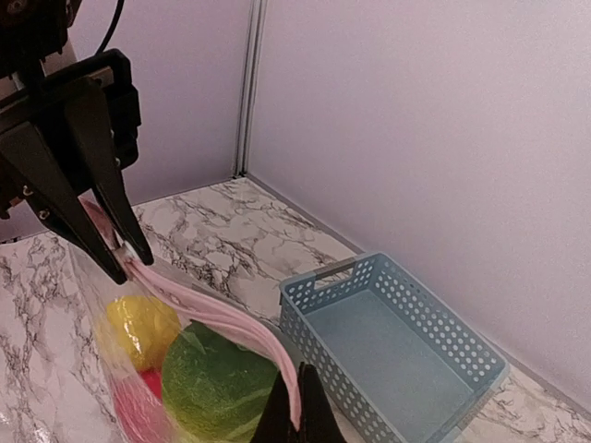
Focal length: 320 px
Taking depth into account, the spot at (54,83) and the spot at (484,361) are twenty-one inches apart.
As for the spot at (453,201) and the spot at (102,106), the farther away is the spot at (453,201).
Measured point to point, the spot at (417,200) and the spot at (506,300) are ten inches apart.
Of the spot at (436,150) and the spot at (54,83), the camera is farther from the spot at (436,150).
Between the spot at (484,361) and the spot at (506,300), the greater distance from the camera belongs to the spot at (506,300).
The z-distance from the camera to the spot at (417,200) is twenty-two inches.
